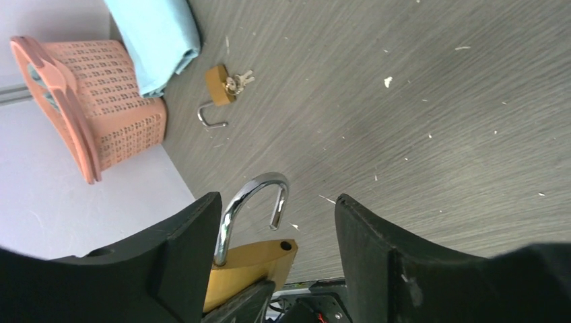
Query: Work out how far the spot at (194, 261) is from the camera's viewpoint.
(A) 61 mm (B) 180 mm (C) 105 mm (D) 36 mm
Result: C
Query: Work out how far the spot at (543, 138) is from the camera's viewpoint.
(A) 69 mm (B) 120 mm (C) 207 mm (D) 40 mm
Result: C
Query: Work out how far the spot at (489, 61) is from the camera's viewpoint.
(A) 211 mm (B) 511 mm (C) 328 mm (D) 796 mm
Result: A
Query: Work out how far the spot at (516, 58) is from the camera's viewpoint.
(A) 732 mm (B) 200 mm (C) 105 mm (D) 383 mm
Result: B
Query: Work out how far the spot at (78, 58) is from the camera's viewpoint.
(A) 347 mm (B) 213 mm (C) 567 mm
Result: C
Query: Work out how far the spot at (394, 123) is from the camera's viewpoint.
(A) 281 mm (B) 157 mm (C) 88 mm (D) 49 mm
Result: A
